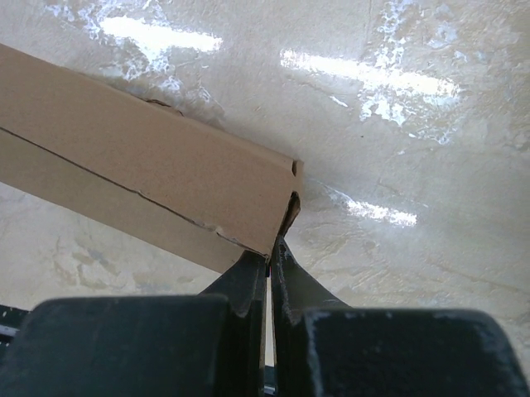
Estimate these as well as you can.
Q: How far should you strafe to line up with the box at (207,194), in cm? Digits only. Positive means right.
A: -2.5
